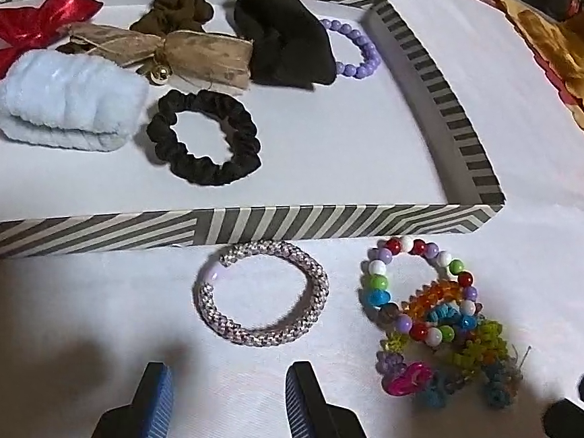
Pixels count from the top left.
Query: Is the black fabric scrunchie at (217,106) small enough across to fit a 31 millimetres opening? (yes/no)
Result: no
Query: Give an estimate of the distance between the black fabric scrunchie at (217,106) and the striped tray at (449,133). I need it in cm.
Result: 16 centimetres
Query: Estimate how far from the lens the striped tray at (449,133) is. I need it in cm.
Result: 25 centimetres
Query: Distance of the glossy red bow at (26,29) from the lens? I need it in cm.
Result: 23 centimetres
